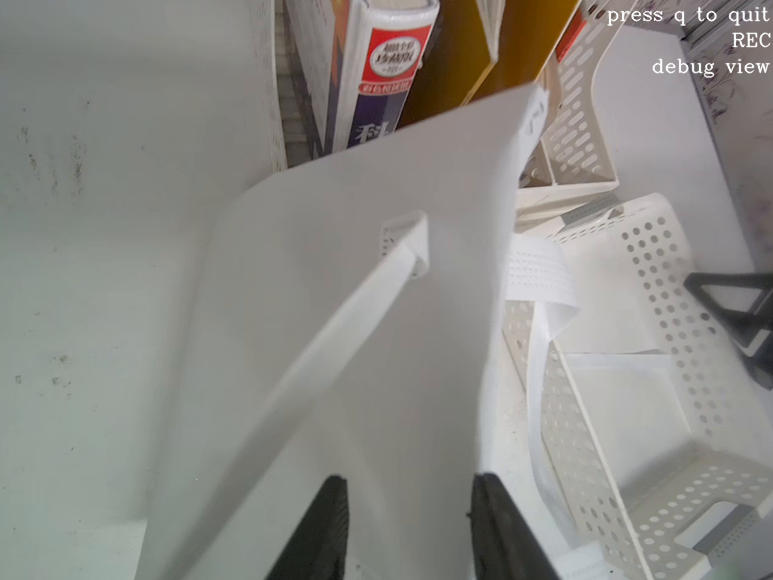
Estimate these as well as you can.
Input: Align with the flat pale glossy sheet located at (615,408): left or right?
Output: right
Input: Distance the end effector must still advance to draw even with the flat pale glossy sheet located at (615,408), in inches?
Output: approx. 10.6 in
